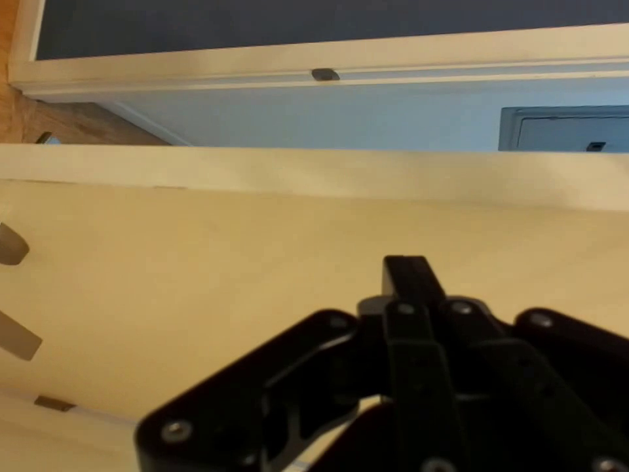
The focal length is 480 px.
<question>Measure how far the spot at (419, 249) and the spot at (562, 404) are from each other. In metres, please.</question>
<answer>0.104 metres</answer>
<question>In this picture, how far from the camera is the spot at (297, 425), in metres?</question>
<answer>0.112 metres</answer>
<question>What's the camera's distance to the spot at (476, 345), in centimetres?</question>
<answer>10.6 centimetres</answer>
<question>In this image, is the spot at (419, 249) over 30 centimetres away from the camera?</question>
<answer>no</answer>
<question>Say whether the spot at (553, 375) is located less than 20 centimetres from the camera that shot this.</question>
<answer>yes</answer>
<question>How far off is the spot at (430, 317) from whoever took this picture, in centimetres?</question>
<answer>13.2 centimetres</answer>
